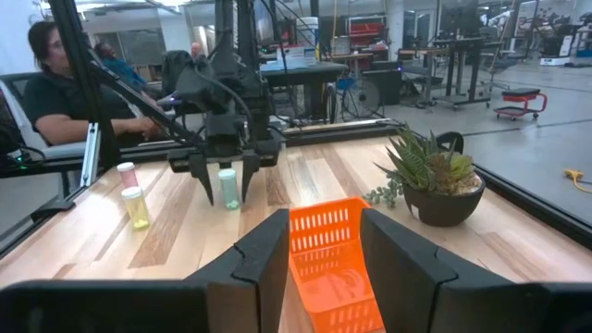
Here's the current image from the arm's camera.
Query: Tell me whether the basket at <327, 266> is above or below the gripper axis in the wrist view, and how far. Round it. Don't use digits.
Result: down: seventeen centimetres
Query: What is the depth gap between the gripper fingertips and the basket at <327, 266>, along the approach direction only? Round it. Don't use digits.
Result: eighteen centimetres
Query: Test item: indicate whether the basket at <327, 266> is located left or right of the gripper.
Result: right
